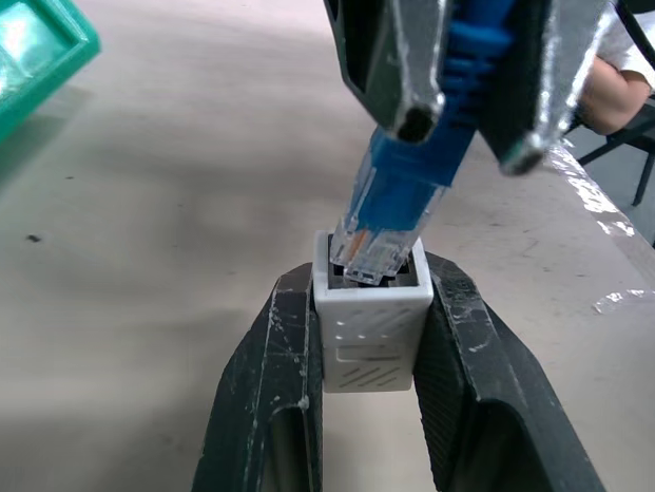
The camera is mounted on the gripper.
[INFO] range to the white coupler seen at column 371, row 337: 3.2 inches.
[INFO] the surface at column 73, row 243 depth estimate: 4.8 inches.
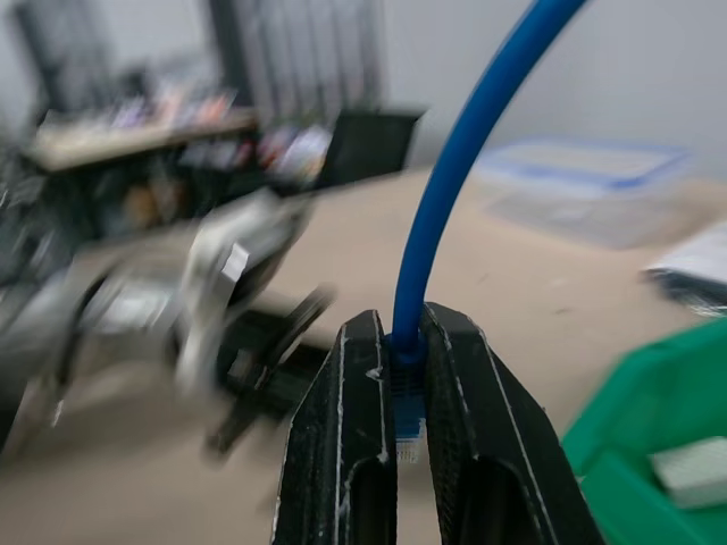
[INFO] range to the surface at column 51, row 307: 9.9 inches.
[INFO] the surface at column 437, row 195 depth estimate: 2.9 inches.
